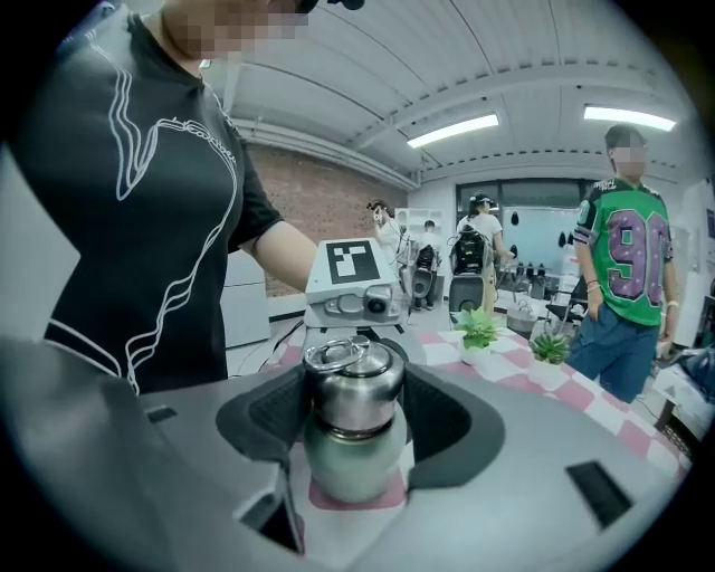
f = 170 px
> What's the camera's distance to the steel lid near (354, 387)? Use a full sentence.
The steel lid near (354, 387) sits 7 cm from the camera.
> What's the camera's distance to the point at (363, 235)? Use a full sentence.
The point at (363, 235) sits 315 cm from the camera.
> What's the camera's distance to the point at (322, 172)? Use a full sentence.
The point at (322, 172) sits 241 cm from the camera.
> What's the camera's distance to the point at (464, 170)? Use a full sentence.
The point at (464, 170) sits 266 cm from the camera.
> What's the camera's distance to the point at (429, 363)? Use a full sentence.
The point at (429, 363) sits 28 cm from the camera.
